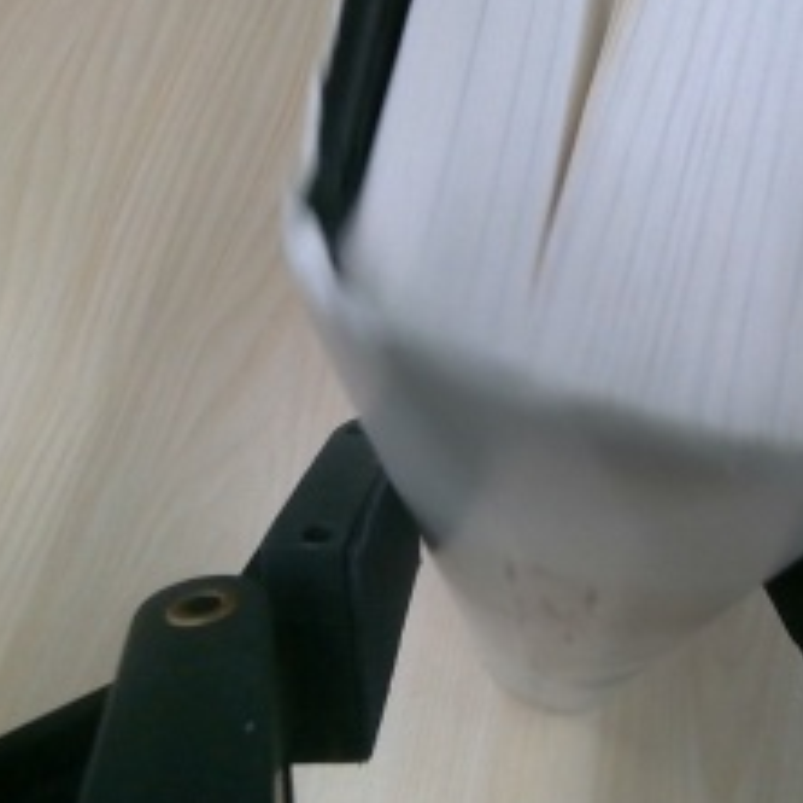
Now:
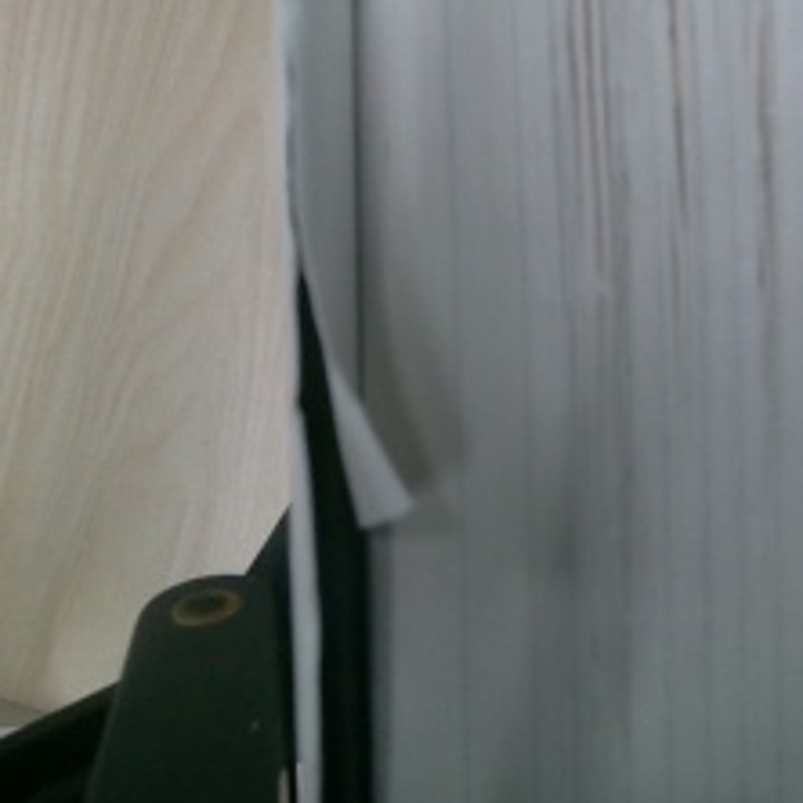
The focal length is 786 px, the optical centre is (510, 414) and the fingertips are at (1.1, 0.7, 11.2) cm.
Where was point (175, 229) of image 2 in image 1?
[223, 384]
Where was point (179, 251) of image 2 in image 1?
[224, 402]
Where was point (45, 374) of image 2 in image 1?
[79, 515]
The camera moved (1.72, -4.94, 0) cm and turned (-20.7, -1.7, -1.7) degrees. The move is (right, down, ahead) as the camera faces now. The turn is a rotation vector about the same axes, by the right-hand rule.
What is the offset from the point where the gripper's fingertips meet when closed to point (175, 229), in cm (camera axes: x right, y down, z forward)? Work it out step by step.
Same point in image 1: (223, 384)
Lens distortion: small
Without the rotation = (223, 384) rotated by (20.7, 1.7, 1.7) degrees = (231, 75)
Parallax in y = 75 - 229 = -154 px
Pixels from centre = 75 - 414 = -339 px
Depth = (focal length * move down - pixels from centre * move ahead) / parallax = (786 * (-4.94) - (-339) * 0) / (-154) = (-3882.84 - 0) / (-154) = -3882.84 / (-154) = 25.2 cm
Right of the camera = (x - centre x) * depth / focal length = (175 - 510) * 25.2 / 786 = -10.7 cm
Down from the camera = (y - centre y) * depth / focal length = (229 - 414) * 25.2 / 786 = -5.9 cm
From the fingertips = (right, down, depth) - fingertips = (-10.7, -5.9, 25.2) - (1.1, 0.7, 11.2) = (-11.8, -6.6, 14.0) cm
Between the fingers? no
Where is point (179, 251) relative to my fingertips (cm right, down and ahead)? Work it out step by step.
Same point in image 1: (224, 402)
Lens distortion: small
Without the rotation = (224, 402) rotated by (20.7, 1.7, 1.7) degrees = (234, 96)
Parallax in y = 96 - 251 = -155 px
Pixels from centre = 96 - 414 = -318 px
Depth = (focal length * move down - pixels from centre * move ahead) / parallax = (786 * (-4.94) - (-318) * 0) / (-155) = (-3882.84 - 0) / (-155) = -3882.84 / (-155) = 25.1 cm
Right of the camera = (x - centre x) * depth / focal length = (179 - 510) * 25.1 / 786 = -10.6 cm
Down from the camera = (y - centre y) * depth / focal length = (251 - 414) * 25.1 / 786 = -5.2 cm
From the fingertips = (right, down, depth) - fingertips = (-10.6, -5.2, 25.1) - (1.1, 0.7, 11.2) = (-11.7, -5.9, 13.9) cm
Between the fingers? no
